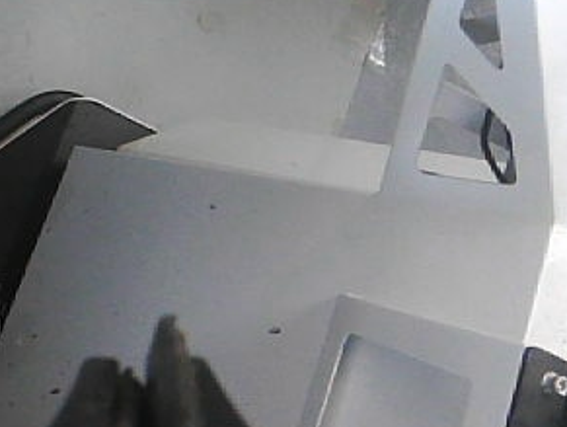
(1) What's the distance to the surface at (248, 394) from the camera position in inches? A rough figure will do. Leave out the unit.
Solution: 24
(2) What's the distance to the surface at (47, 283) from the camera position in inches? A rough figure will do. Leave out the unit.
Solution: 32
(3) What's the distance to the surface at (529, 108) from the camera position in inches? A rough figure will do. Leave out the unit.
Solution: 19
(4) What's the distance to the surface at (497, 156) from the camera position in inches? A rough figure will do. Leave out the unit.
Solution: 22
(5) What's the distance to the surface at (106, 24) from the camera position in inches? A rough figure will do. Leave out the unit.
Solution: 43
